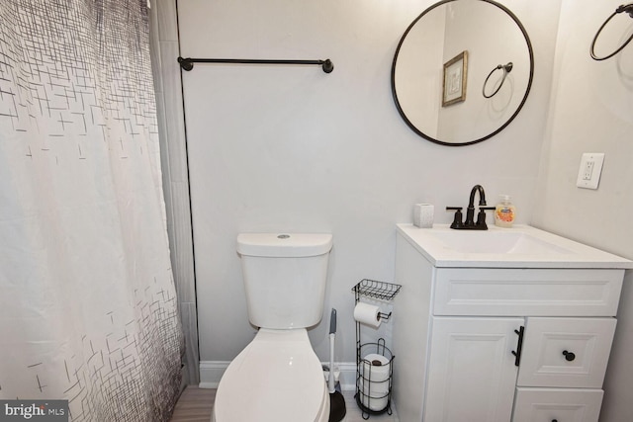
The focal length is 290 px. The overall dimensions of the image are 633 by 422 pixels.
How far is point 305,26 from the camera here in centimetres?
123

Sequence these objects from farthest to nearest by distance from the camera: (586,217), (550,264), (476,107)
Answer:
(476,107) > (586,217) > (550,264)

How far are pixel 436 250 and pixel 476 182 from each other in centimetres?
56

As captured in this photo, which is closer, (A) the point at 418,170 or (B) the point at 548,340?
(B) the point at 548,340

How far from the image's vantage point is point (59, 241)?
2.41 ft

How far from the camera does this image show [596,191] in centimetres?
101

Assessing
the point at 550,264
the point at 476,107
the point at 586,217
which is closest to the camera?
the point at 550,264

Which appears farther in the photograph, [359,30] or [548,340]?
[359,30]

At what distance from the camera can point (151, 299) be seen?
1.12 m

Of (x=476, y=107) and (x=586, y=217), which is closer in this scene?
(x=586, y=217)

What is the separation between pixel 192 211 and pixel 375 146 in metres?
0.90

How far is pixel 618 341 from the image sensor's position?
0.92 metres

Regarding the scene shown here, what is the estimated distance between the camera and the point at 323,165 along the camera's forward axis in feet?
4.33

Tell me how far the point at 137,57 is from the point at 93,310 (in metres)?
0.90

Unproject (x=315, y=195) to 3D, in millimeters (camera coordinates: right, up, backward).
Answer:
(-7, 74, -1344)

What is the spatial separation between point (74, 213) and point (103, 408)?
59cm

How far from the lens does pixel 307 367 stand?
1006 mm

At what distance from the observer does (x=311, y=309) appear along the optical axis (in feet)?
4.12

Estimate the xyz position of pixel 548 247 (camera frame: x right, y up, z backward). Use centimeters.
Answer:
(88, -14, -109)

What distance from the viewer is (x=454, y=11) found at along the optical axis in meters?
1.21

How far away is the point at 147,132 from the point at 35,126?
0.47 metres

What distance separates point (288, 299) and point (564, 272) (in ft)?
3.16

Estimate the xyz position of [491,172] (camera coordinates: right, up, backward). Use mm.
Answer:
(799, 177, -1316)
